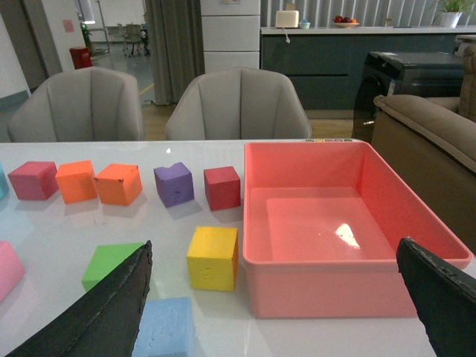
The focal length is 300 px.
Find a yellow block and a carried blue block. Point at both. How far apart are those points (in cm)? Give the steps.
Yellow block: pixel (212, 256), depth ≈ 37.4 cm
Carried blue block: pixel (166, 335), depth ≈ 28.7 cm
Difference across the image ≈ 6.7 cm
Depth difference = 37.4 - 28.7 = 8.7 cm
Total distance = √(difference across the image² + depth difference²) = √(6.7² + 8.7²) = 11.0 cm
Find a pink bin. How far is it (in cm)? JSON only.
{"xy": [329, 211], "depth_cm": 55.5}
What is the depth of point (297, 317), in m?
0.370
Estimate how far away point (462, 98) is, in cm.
150.0
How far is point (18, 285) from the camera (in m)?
0.418
